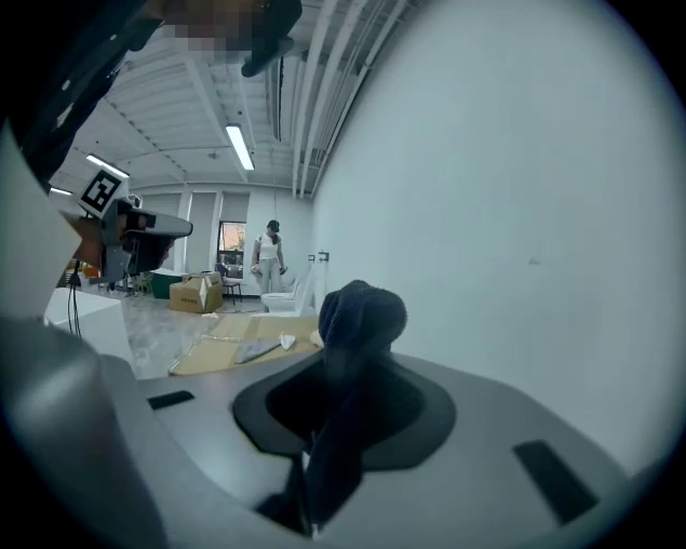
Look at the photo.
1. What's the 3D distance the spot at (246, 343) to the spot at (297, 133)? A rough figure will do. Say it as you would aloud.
seven feet
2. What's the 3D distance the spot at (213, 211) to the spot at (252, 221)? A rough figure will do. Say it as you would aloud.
three feet
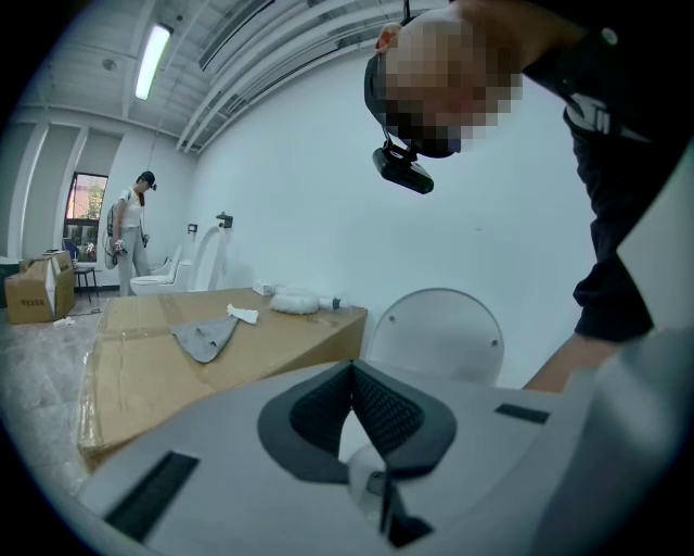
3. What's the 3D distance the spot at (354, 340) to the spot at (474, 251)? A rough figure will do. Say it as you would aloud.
two feet
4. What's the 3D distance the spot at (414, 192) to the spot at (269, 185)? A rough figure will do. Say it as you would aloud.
three feet
